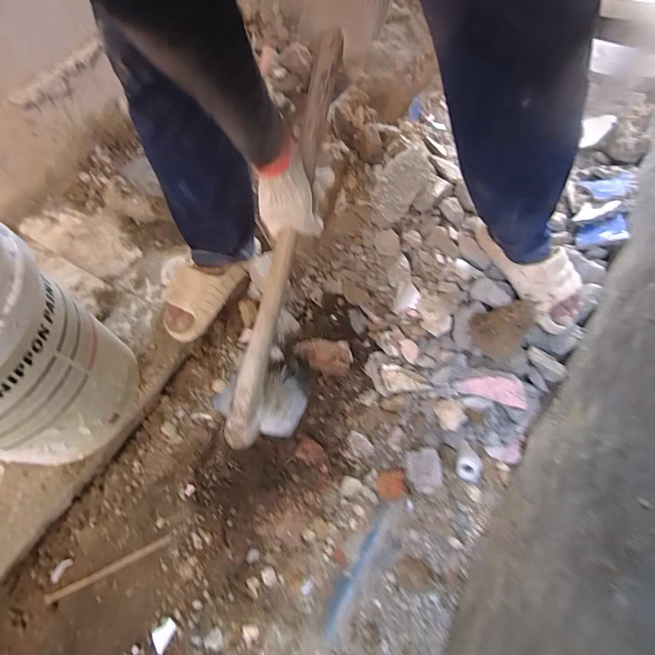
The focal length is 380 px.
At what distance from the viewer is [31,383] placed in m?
0.500

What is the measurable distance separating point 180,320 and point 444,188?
63.5 centimetres

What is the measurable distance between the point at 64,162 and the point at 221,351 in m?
0.635

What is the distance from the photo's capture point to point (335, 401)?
849mm

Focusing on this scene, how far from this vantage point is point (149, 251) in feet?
2.921

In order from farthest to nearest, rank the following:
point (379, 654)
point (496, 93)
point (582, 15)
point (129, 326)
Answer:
point (129, 326) → point (379, 654) → point (496, 93) → point (582, 15)

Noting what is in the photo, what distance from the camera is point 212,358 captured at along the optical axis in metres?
0.863

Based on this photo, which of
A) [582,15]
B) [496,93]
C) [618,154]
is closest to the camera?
[582,15]

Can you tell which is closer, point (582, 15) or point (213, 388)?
point (582, 15)

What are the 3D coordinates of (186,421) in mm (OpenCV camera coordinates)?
(-305, 202, 810)

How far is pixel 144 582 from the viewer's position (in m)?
0.724

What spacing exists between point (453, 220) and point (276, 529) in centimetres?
76.2

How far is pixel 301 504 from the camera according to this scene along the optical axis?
78.8 cm

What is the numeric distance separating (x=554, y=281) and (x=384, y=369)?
374 millimetres

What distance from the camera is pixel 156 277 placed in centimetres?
86.1

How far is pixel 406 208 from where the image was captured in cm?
83.4

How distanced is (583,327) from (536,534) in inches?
17.05

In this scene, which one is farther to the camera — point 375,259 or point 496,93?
point 375,259

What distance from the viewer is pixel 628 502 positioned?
396 mm

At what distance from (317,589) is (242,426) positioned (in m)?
0.369

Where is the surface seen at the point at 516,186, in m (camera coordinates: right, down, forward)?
(0.326, -0.242, 0.646)

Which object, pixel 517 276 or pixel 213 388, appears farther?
pixel 213 388

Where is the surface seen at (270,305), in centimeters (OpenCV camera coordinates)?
(-9.3, -3.6, 61.6)
